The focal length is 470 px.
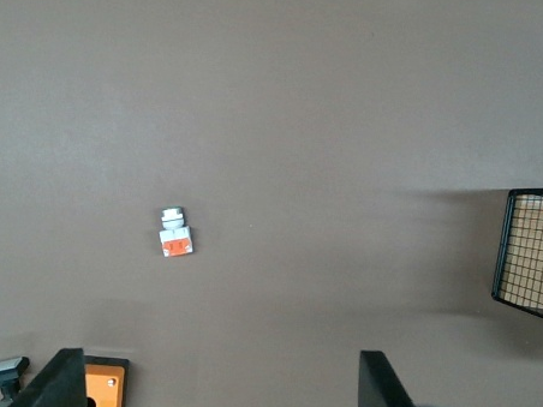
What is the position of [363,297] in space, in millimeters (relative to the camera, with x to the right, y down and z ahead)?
(127, 130, 652)

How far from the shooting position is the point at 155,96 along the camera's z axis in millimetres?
619

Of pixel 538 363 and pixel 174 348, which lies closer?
pixel 174 348

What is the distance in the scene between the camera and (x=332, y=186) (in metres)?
0.644

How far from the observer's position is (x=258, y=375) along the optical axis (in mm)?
640

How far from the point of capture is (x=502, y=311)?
0.671m

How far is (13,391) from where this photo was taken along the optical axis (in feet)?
1.960

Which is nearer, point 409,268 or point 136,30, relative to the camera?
point 136,30

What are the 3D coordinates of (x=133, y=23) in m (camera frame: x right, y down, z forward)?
(-0.185, -0.242, 0.614)

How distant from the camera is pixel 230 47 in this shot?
62.7 cm

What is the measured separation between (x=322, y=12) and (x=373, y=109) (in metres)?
0.150

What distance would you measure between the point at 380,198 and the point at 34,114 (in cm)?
48.2

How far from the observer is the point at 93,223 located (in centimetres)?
61.5

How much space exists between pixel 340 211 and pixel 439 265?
0.523ft

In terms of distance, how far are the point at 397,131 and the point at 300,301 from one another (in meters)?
0.270

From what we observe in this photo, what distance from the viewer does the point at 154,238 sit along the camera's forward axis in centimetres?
62.3

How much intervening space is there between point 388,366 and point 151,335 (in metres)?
0.540

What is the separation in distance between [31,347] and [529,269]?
2.187ft

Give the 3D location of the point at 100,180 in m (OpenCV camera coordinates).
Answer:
(-0.230, -0.031, 0.614)

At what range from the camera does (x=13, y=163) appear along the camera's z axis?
0.603 m
